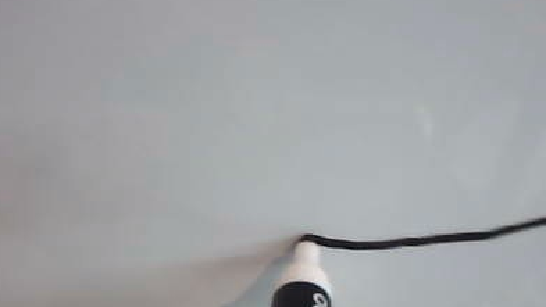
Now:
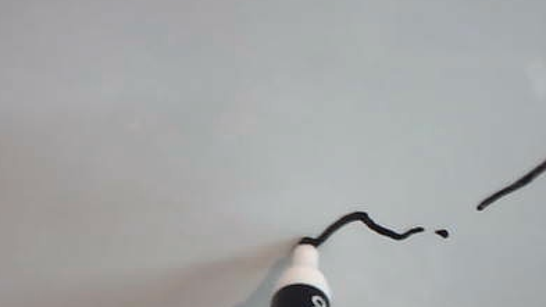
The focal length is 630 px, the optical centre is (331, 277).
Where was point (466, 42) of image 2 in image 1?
[165, 162]
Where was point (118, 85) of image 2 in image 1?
out of view
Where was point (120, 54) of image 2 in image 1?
out of view
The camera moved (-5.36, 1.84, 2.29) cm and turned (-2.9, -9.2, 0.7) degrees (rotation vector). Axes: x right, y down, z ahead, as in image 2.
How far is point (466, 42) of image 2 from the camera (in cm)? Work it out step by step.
Match in image 1: (165, 162)
Lens distortion: small
Corrected for the turn = (165, 162) rotated by (2.9, 9.2, -0.7) degrees = (267, 134)
Disparity in x = 267 - 466 = -199 px
Pixels from centre = 267 - 331 = -64 px
Depth = (focal length * move right - pixels from centre * move ahead) / disparity = (630 * (-5.36) - (-64) * 2.29) / (-199) = (-3376.8 - (-146.56)) / (-199) = -3230.24 / (-199) = 16.2 cm
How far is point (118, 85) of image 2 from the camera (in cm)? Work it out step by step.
Match in image 1: out of view, so can't triangulate
Depth by eye ≈ 18.9 cm
